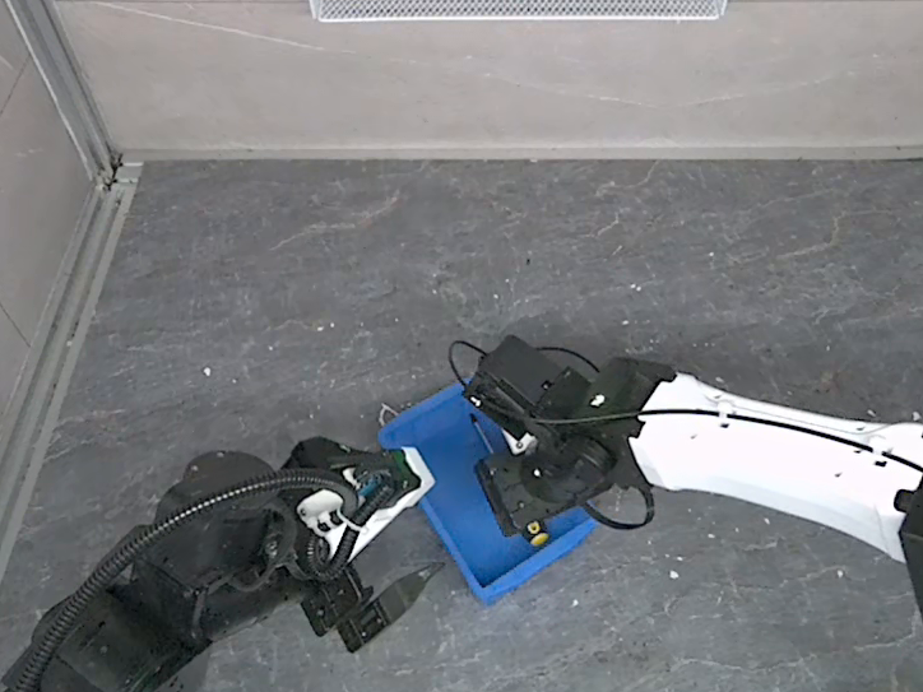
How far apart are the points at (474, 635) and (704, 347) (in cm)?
40.2
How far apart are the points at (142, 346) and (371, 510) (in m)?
0.567
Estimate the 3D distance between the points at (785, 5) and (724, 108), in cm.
16.4
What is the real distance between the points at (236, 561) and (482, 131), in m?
0.784
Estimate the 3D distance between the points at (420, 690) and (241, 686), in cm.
15.8
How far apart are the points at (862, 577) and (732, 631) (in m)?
0.139
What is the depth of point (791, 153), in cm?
125.9
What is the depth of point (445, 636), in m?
0.847
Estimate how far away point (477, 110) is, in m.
1.215
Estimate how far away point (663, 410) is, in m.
0.606
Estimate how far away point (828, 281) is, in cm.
111.1
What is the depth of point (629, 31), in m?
1.147
